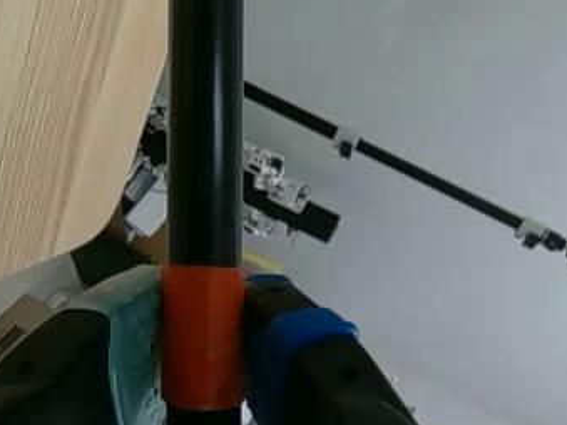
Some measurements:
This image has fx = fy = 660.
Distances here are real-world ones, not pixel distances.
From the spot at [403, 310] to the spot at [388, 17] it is 1.1 m.
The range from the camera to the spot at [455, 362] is 2.2 m.
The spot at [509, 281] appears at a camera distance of 1.8 m.
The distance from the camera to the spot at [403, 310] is 2.2 m.
